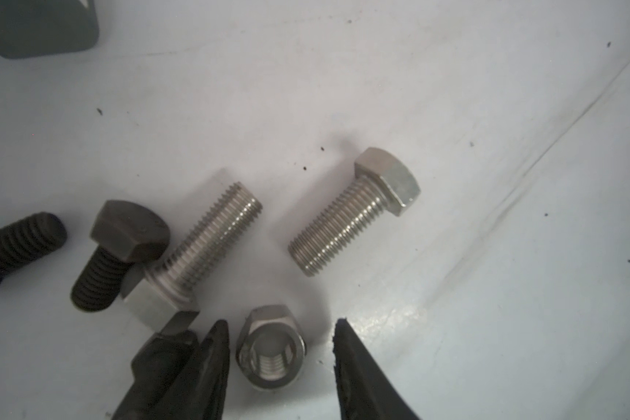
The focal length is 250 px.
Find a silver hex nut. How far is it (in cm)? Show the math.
Location: (270, 348)
Edge pixels: (235, 359), (302, 335)
Apparent span = √((302 − 235)² + (359 − 335)²) = 71 px
True span ≈ 2.5 cm
Depth = focal length × true span / apparent span = 250 × 2.5 / 71 = 8.8 cm
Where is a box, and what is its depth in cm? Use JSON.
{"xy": [12, 20], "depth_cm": 7.0}
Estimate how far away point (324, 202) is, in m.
0.103
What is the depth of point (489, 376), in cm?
11.3
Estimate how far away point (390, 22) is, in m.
0.108
